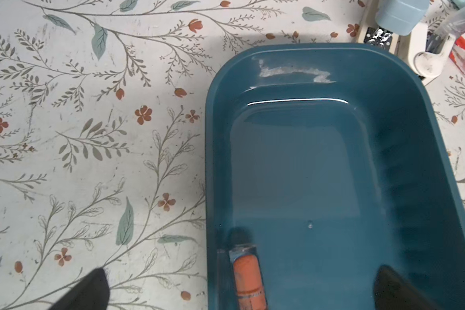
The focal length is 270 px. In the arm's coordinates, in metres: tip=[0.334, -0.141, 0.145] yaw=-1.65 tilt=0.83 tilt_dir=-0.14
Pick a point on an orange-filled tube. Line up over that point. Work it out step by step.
Orange-filled tube: pixel (249, 287)
Spot straight below the gripper: (229, 258)
Gap right in the picture ≈ 0.014 m
Gap up in the picture ≈ -0.018 m
Picture right, in the arm's axes = (cos(yaw), sin(yaw)) = (cos(-1.65), sin(-1.65)) = (-0.079, -0.997)
Picture up, in the arm's axes = (-sin(yaw), cos(yaw)) = (0.997, -0.079)
Move = gap right × picture right + gap up × picture up = 0.014 × (-0.079, -0.997) + (-0.018) × (0.997, -0.079) = (-0.019, -0.013) m
New position = tip + move = (0.334, -0.141) + (-0.019, -0.013) = (0.315, -0.154) m
Length of the move = √((-0.019)² + (-0.013)²) = 0.023 m
Lined up before the move (within 0.02 m)? 0.023 ≥ 0.02, so no
